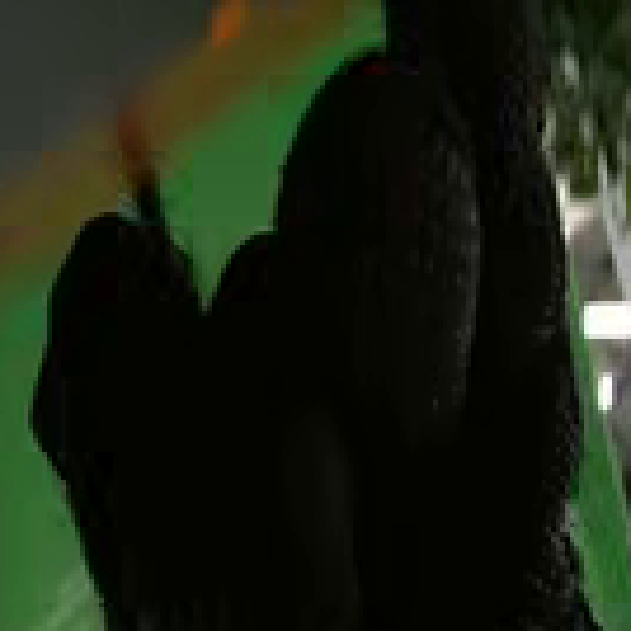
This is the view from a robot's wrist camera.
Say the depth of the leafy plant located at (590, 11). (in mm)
2219mm

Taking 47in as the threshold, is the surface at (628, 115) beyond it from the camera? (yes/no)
yes

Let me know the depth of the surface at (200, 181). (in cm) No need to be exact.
124cm

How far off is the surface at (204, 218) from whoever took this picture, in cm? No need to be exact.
124cm

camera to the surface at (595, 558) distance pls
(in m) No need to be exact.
1.40m

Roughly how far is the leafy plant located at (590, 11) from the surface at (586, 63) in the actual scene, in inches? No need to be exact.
5in

